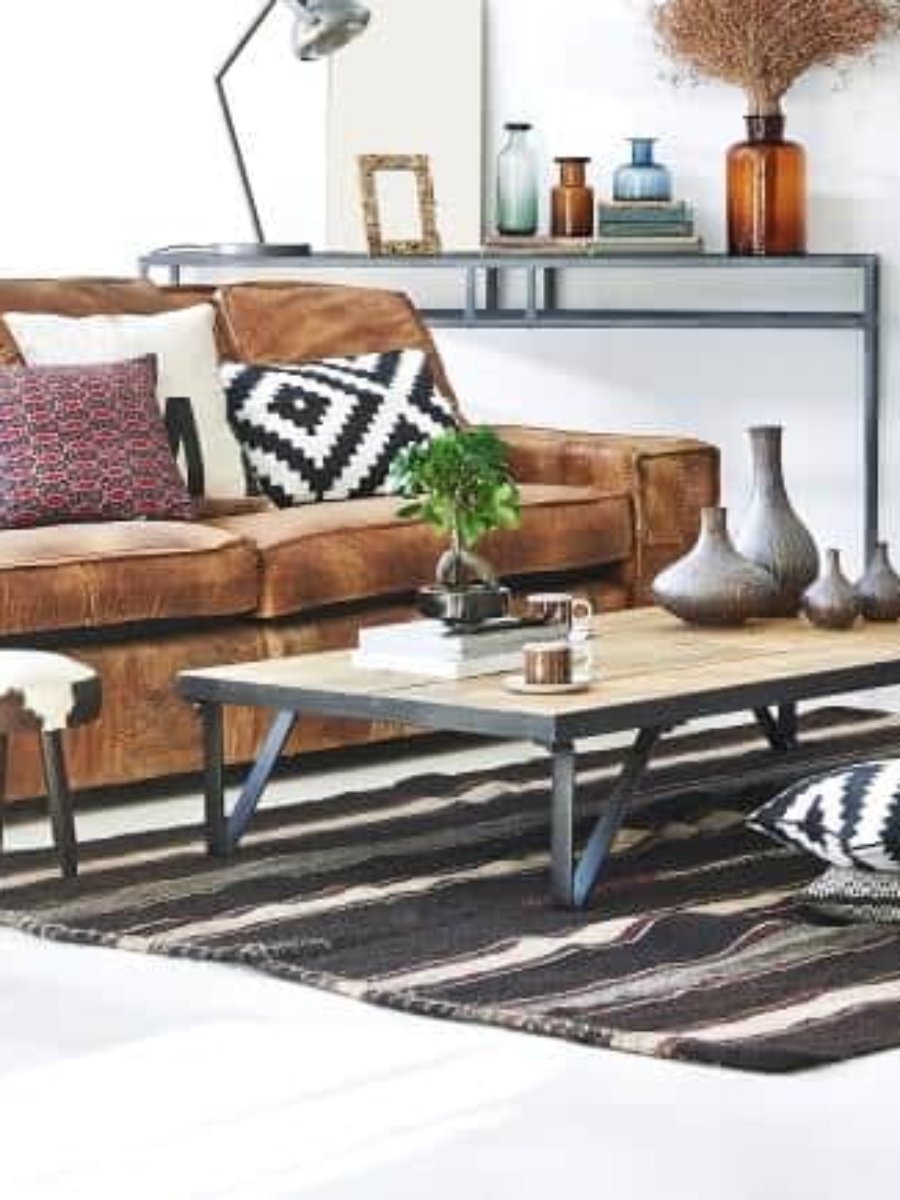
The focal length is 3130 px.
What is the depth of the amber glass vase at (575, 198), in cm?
702.3
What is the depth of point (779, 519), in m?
4.945
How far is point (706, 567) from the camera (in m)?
4.828
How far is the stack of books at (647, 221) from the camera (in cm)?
691.0
